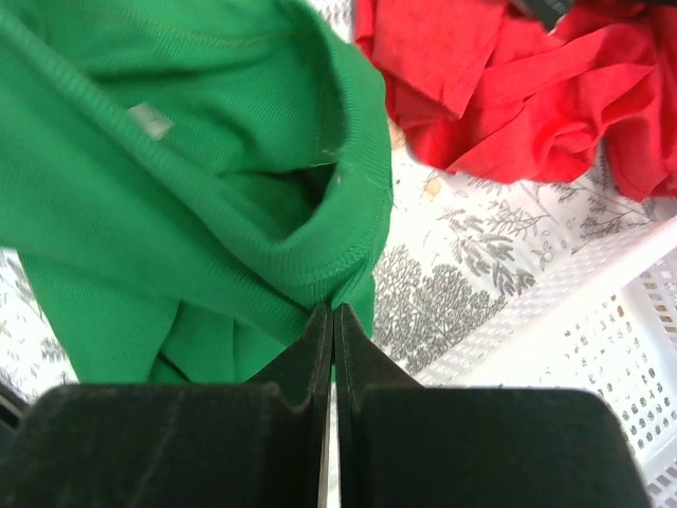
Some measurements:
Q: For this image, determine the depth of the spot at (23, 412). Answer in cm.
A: In this image, the depth of the spot at (23, 412) is roughly 24.9 centimeters.
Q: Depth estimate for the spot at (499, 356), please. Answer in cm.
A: From where the picture was taken, the spot at (499, 356) is about 19.4 centimeters away.
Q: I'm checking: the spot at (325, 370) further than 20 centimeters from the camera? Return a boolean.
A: False
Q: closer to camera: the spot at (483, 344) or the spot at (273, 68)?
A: Of the spot at (483, 344) and the spot at (273, 68), the lower depth value goes to the spot at (273, 68).
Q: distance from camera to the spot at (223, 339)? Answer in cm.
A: In camera coordinates, the spot at (223, 339) has a depth of 22.3 centimeters.
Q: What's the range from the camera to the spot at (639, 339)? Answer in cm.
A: Along the camera's viewing axis, the spot at (639, 339) is 32.9 centimeters out.
